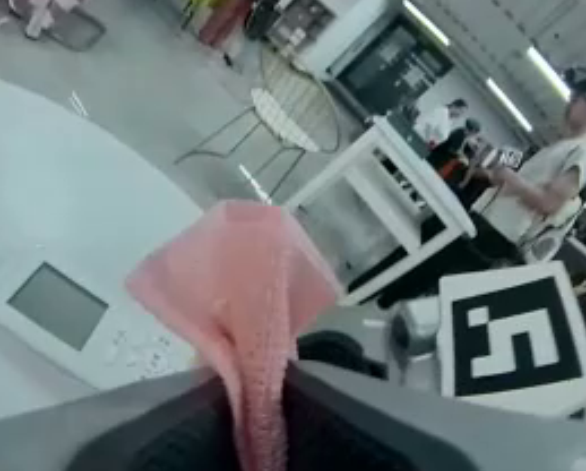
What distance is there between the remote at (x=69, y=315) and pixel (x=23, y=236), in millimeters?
Roughly 63 mm.
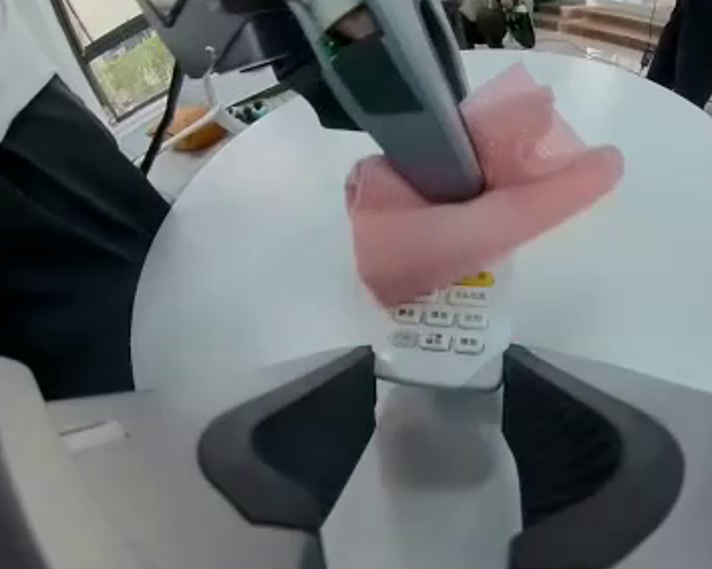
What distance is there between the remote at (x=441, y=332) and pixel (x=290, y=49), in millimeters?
Roughly 119 mm.
